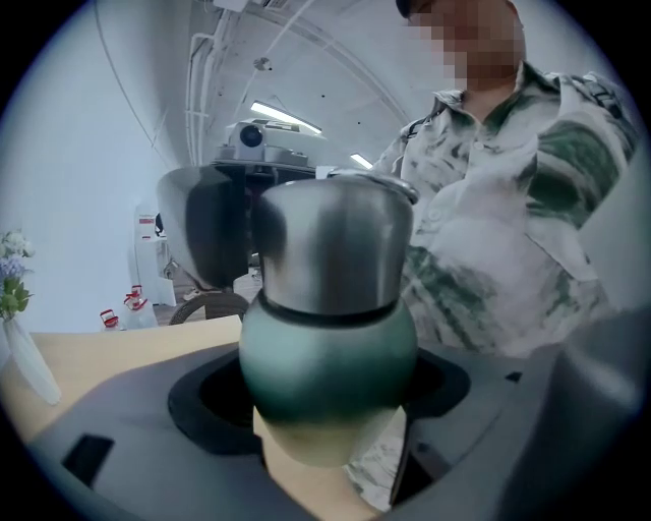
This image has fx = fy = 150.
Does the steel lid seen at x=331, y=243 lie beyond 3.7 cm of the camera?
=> yes
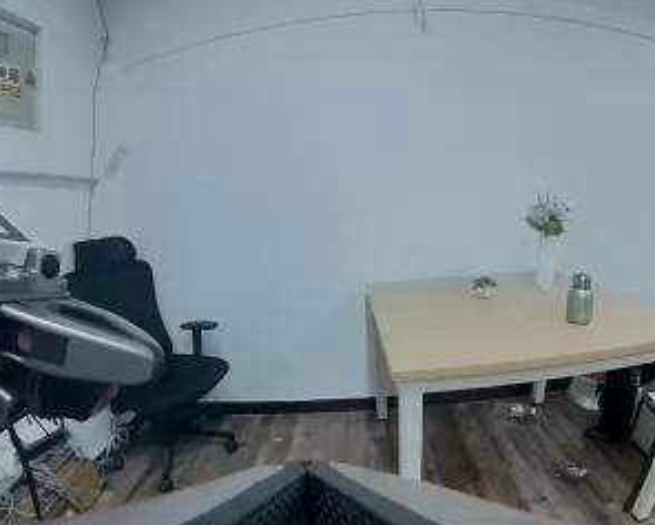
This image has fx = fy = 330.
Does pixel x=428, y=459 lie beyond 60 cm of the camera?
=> yes
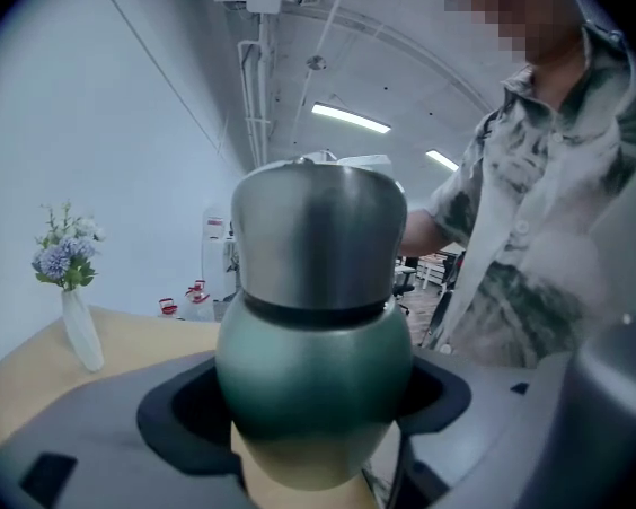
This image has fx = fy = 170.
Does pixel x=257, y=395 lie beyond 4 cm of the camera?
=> yes
